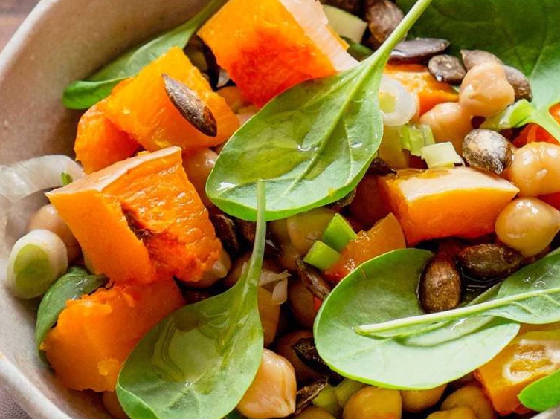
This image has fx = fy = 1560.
The true width of the orange squash chunk near 140,219 is 29 millimeters.
Measured in 3D, the distance from the orange squash chunk near 140,219 to the pumpkin seed near 190,106 is 22 millimeters.
To fit around the sliced spring onion near 36,263, the fingers should spread 13 millimeters.
The longest side of the pumpkin seed near 190,106 is approximately 13 millimeters.
